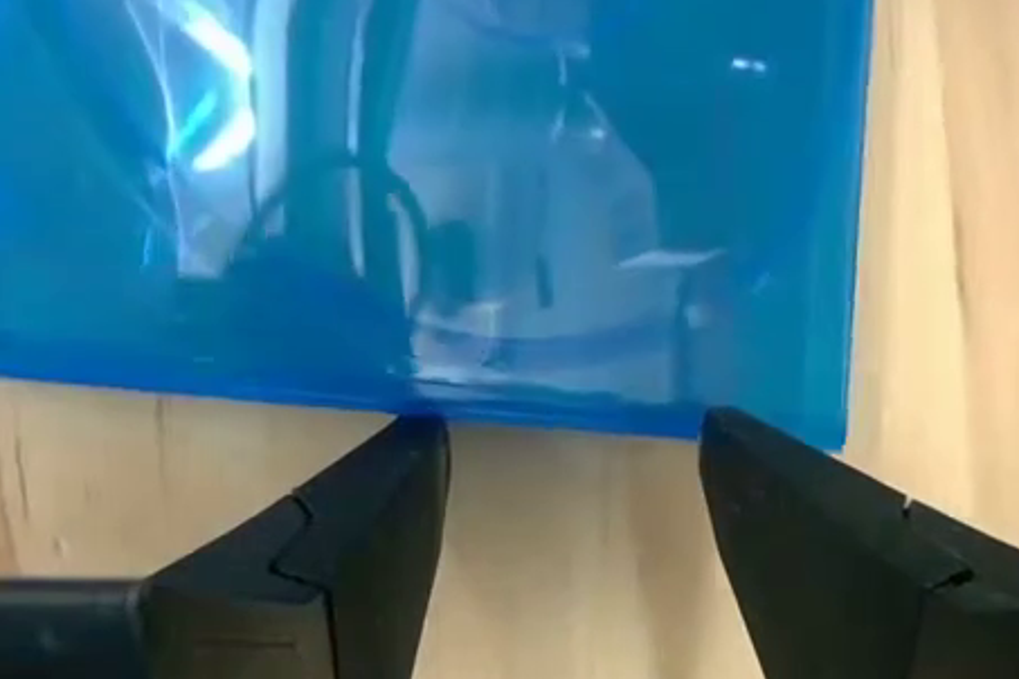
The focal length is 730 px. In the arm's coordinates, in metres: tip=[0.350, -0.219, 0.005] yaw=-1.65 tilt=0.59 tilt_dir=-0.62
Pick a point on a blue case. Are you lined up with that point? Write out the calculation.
Blue case: at (361, 156)
Spot straight below the gripper: (590, 444)
Error right in the image ≈ -0.035 m
Error up in the image ≈ 0.038 m
Image right, in the arm's axes = (cos(yaw), sin(yaw)) = (cos(-1.65), sin(-1.65)) = (-0.079, -0.997)
Image up, in the arm's axes = (-sin(yaw), cos(yaw)) = (0.997, -0.079)
Move = error right · image right + error up · image up = -0.035 · (-0.079, -0.997) + 0.038 · (0.997, -0.079) = (0.041, 0.032) m
Target = tip + move = (0.350, -0.219) + (0.041, 0.032) = (0.391, -0.187) m
Distance to move = √(0.041² + 0.032²) = 0.052 m
Lined up (within 0.02 m)? 0.052 ≥ 0.02, so no
